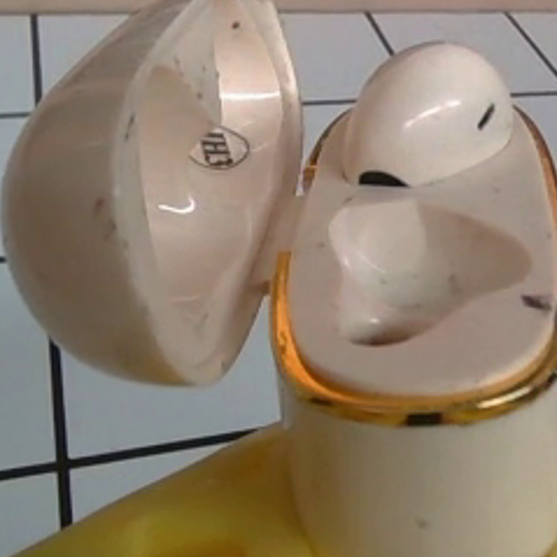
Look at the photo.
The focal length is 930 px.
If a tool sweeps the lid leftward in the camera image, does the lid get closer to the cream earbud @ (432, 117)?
no
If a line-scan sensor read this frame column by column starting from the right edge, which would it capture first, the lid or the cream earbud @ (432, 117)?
the cream earbud
